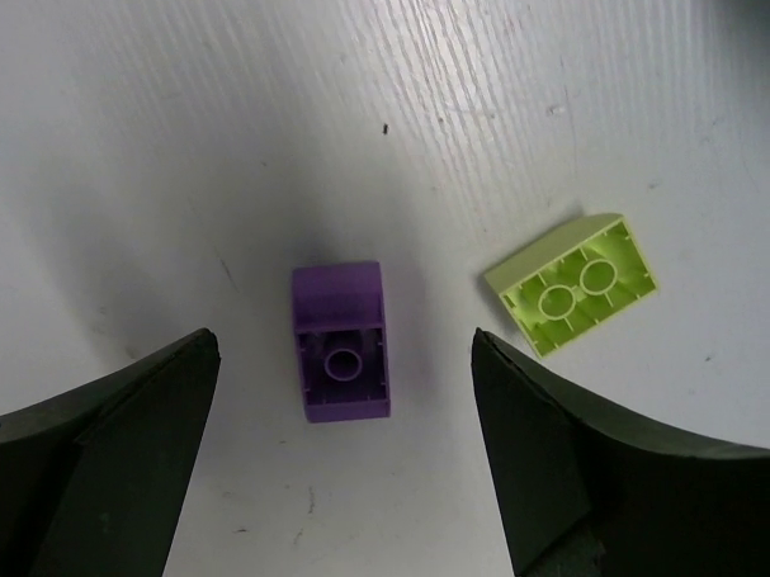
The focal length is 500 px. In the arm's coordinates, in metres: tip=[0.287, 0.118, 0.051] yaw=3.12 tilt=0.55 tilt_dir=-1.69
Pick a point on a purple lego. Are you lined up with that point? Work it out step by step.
Purple lego: pixel (340, 329)
Where the gripper would land: (342, 314)
Error right in the image: about -0.001 m
Error up in the image: about -0.004 m
Image right, in the arm's axes = (cos(yaw), sin(yaw)) = (cos(3.12), sin(3.12)) = (-1.000, 0.022)
Image up, in the arm's axes = (-sin(yaw), cos(yaw)) = (-0.022, -1.000)
Move = error right * image right + error up * image up = -0.001 * (-1.000, 0.022) + (-0.004) * (-0.022, -1.000) = (0.001, 0.004) m
Goal = tip + move = (0.287, 0.118) + (0.001, 0.004) = (0.288, 0.122) m
Length of the move = sqrt(0.001^2 + 0.004^2) = 0.004 m
Lined up (within 0.02 m)? 0.004 < 0.02, so yes
